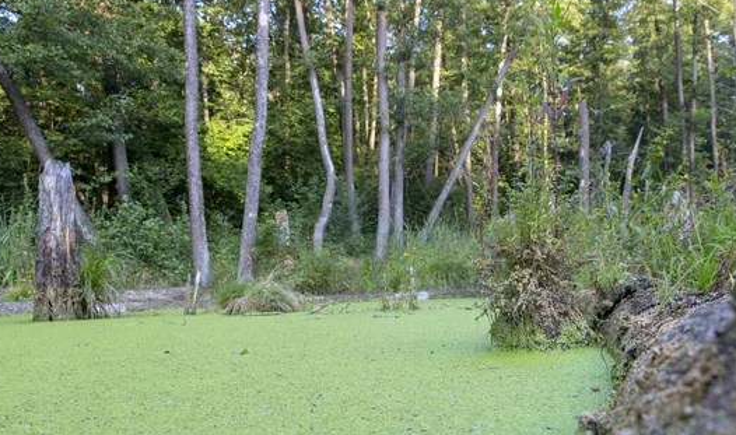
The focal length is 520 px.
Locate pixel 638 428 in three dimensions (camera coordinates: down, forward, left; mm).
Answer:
(243, 590, -312)

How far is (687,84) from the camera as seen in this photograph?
18.3m

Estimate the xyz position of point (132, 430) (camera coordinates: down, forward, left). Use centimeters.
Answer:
(54, 131, 59)

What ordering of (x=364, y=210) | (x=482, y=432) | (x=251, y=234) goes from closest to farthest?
(x=482, y=432), (x=251, y=234), (x=364, y=210)

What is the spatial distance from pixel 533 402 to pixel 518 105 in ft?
4.70

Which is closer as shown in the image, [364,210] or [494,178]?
[494,178]

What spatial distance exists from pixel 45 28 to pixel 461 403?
31.9 ft

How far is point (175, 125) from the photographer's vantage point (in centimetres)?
1230

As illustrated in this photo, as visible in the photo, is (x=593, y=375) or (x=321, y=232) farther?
(x=321, y=232)

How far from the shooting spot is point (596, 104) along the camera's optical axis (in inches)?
699

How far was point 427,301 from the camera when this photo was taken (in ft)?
19.4

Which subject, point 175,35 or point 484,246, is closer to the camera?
point 484,246

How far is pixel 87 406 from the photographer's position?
1.52m

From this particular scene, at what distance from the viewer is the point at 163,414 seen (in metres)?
1.44

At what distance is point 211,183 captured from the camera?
13472mm

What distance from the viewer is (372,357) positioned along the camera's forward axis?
2181 millimetres

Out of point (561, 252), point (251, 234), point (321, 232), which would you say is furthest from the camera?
point (321, 232)

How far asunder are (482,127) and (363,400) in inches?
432

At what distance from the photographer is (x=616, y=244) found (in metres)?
2.51

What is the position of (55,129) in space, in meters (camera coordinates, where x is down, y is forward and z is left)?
(-1.79, 10.57, 6.34)

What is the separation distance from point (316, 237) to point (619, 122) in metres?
15.6

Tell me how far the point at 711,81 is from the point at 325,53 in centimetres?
1361

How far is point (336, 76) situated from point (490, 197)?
1120 cm
